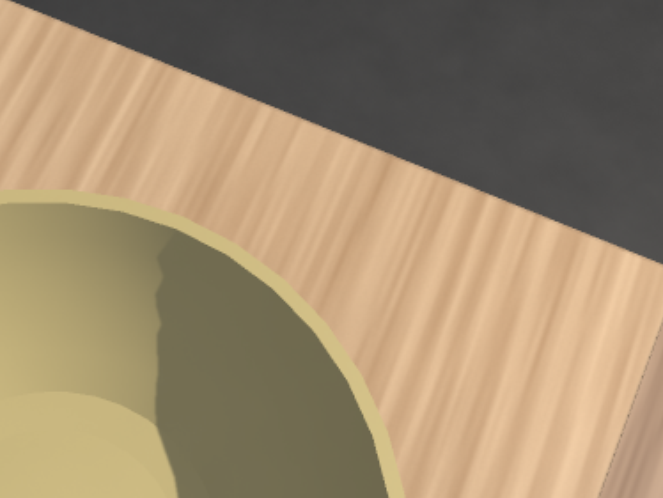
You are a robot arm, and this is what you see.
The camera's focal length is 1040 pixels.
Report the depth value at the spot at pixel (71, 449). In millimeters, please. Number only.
218
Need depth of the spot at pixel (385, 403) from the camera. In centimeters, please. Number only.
23.7
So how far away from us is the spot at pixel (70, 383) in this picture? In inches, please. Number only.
8.7
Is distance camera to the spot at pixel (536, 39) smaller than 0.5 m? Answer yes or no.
No
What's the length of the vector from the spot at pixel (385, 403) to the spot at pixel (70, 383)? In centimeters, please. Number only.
7.1
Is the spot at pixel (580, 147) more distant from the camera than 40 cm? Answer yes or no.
Yes
